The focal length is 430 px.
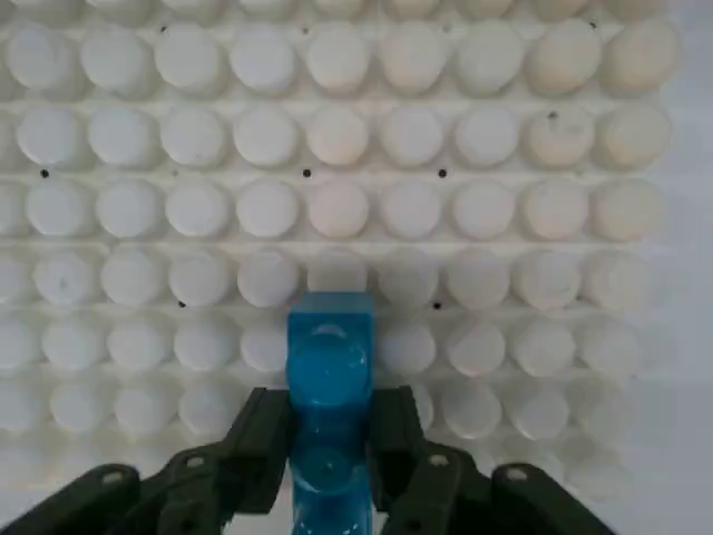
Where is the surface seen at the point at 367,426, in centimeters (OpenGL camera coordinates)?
(0.2, -4.7, -13.2)

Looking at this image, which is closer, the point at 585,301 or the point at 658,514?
the point at 585,301

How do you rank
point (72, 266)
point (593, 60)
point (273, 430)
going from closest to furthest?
1. point (273, 430)
2. point (593, 60)
3. point (72, 266)

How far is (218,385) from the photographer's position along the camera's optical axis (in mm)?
205

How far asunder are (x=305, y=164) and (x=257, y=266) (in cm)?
5.1

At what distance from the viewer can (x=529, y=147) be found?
183 mm

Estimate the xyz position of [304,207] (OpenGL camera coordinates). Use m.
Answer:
(-0.025, 0.029, -0.194)

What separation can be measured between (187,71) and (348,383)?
14.5 cm

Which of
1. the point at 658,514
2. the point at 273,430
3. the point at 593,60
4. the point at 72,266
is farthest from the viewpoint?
the point at 658,514

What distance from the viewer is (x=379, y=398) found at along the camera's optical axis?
0.454ft

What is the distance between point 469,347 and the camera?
7.75 inches

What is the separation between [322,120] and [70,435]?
0.196m

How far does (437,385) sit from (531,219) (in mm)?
87

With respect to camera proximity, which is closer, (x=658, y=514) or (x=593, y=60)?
(x=593, y=60)

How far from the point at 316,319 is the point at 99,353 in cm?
13.1

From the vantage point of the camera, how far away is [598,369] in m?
0.198

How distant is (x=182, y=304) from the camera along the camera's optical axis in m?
0.206

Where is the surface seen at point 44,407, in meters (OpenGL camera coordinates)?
(-0.154, -0.066, -0.208)

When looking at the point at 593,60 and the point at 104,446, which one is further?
the point at 104,446

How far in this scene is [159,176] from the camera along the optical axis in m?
0.198

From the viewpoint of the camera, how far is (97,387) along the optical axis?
20.7 centimetres

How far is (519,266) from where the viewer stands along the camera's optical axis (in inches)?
7.60

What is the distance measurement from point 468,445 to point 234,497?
13.7cm
